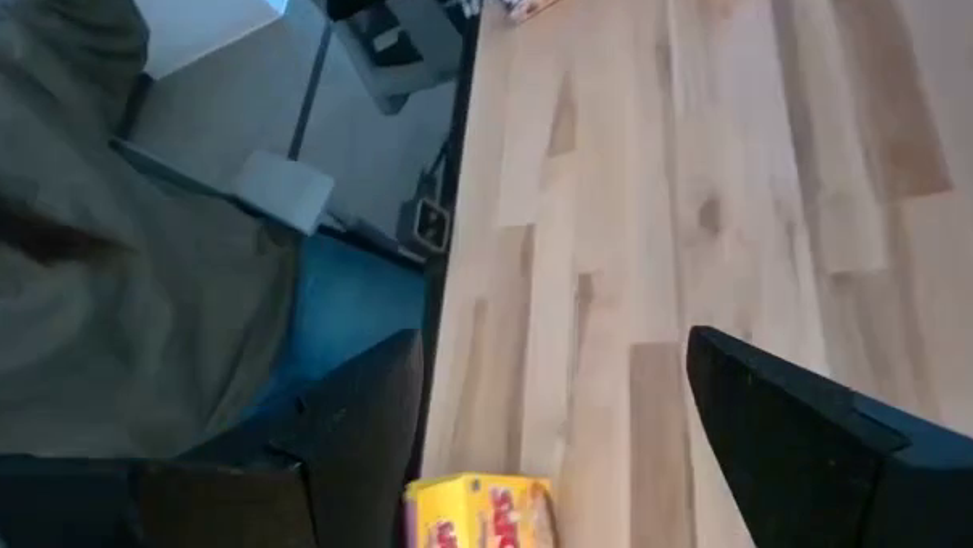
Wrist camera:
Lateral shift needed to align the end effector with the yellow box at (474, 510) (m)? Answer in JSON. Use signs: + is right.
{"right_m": -0.031}
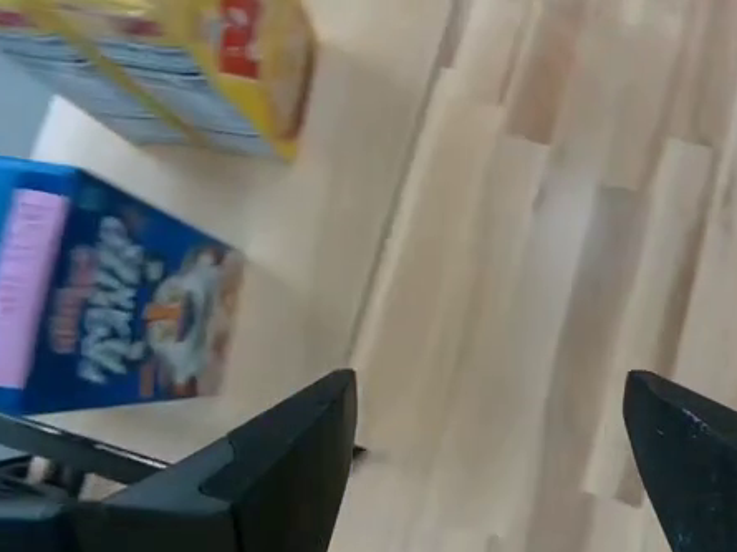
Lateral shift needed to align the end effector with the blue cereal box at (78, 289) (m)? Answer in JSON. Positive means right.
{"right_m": -0.118}
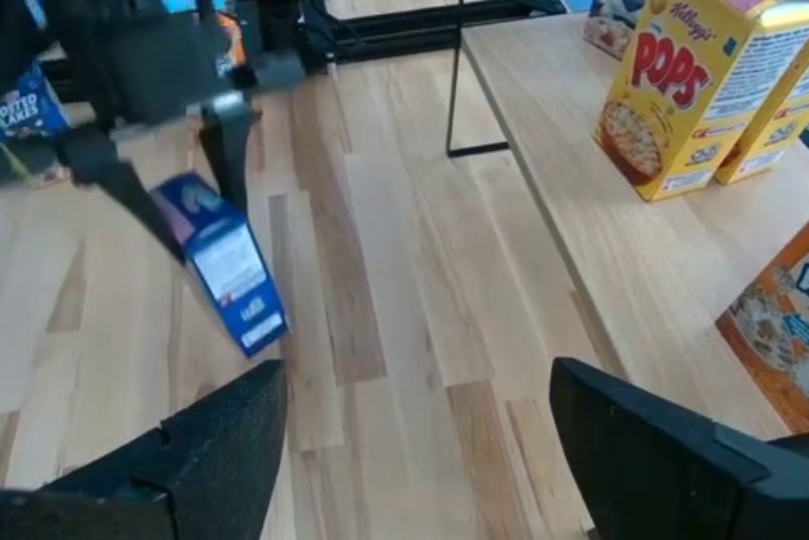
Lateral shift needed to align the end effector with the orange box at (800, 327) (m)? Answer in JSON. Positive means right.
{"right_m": 0.181}
